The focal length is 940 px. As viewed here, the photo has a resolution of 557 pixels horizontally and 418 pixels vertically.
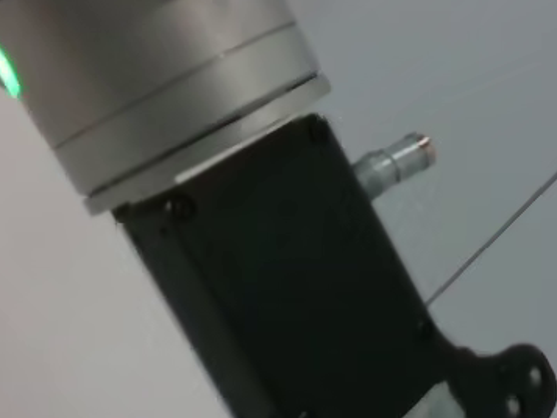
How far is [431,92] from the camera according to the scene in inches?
24.93

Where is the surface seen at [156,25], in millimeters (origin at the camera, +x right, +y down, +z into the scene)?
(-18, -28, 147)

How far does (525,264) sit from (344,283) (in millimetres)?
387

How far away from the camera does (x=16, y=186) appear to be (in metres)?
0.541

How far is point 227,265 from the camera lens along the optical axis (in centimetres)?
15.6

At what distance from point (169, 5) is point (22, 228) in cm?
38.7

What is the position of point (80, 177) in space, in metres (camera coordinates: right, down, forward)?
(-0.032, -0.005, 0.157)

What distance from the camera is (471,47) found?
0.620 meters

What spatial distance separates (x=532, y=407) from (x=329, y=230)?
0.182 feet

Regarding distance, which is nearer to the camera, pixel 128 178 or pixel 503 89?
pixel 128 178

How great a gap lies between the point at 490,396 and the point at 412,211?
0.438m

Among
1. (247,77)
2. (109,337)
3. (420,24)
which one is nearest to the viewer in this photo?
(247,77)

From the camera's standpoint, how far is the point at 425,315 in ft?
0.561

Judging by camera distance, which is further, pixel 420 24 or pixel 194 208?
pixel 420 24

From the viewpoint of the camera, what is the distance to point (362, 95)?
68.7cm

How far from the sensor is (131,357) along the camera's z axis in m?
0.482

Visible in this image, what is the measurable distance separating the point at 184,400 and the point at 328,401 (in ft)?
1.089

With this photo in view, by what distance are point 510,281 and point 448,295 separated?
0.145ft

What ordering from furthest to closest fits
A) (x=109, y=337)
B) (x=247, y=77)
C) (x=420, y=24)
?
(x=420, y=24) → (x=109, y=337) → (x=247, y=77)

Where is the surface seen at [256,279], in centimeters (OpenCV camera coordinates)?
(-0.4, 1.2, 15.7)

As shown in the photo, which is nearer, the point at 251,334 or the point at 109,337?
the point at 251,334

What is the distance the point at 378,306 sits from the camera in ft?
0.547

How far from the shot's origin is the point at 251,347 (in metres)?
0.156
